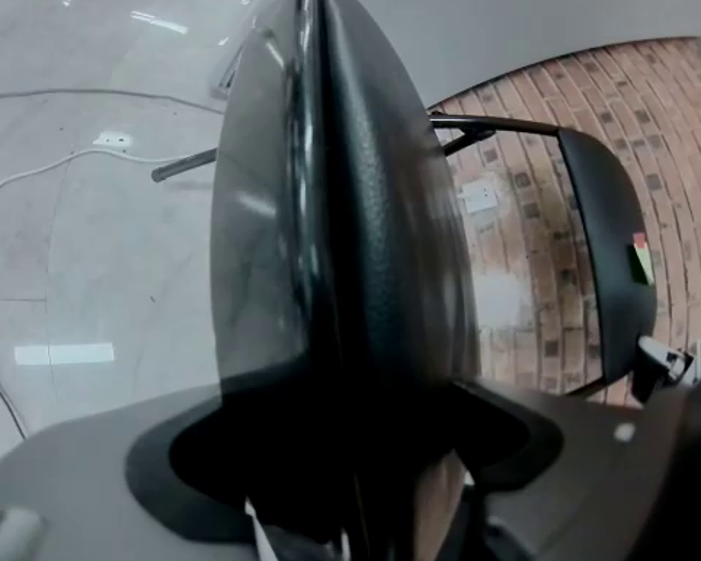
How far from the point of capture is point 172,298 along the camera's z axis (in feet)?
1.12

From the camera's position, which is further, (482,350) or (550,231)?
(482,350)

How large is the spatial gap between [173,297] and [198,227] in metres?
0.15

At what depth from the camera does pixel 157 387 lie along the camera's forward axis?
0.29 m

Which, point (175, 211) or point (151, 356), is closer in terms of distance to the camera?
point (151, 356)

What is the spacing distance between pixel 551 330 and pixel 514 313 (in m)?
0.10

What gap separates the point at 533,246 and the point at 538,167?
0.680 feet

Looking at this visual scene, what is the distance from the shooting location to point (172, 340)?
330mm

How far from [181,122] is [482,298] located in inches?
33.97

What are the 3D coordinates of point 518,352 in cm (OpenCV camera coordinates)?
(42.8, 18.8, 47.1)

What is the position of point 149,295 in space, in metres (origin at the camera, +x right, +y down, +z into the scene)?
(-0.357, 0.031, 0.310)

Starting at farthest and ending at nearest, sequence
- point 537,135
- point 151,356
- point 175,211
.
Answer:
point 537,135 → point 175,211 → point 151,356

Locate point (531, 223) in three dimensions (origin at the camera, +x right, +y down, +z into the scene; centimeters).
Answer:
(45.2, -14.0, 44.7)

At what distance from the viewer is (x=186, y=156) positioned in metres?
0.37

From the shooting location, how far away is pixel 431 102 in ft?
1.72

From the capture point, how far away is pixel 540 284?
439 mm

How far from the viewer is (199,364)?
1.177 ft

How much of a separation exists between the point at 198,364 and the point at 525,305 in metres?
0.74

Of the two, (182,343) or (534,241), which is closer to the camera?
(182,343)

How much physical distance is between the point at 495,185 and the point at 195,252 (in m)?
0.74

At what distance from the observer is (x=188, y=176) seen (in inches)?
14.71

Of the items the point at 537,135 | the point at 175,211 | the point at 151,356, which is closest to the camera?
the point at 151,356

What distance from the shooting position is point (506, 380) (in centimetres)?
48.5
